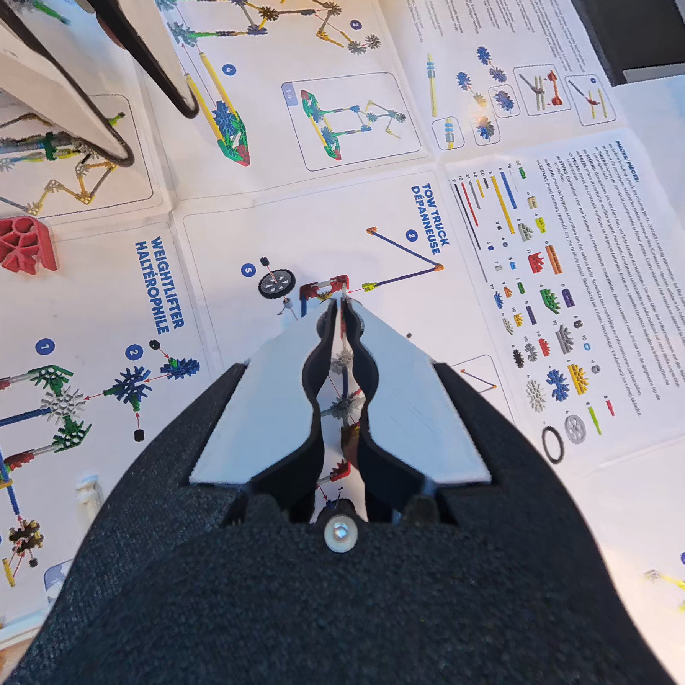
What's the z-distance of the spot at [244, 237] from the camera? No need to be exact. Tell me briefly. About 15 centimetres.
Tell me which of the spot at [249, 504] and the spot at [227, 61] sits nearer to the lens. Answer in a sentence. It's the spot at [249, 504].
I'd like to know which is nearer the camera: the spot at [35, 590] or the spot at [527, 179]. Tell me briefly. The spot at [35, 590], by the look of it.
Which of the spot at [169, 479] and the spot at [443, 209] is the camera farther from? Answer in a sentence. The spot at [443, 209] sits farther back.
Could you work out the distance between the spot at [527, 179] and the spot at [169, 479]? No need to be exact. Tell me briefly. Best guess: 23 centimetres.
